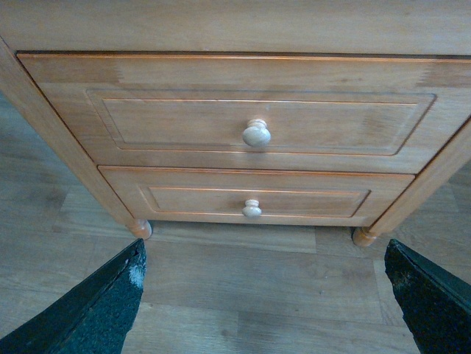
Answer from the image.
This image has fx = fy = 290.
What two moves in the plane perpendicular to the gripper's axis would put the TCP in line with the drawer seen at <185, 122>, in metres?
Left 0.06 metres / down 0.02 metres
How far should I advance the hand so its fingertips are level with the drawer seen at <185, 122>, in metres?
0.19 metres
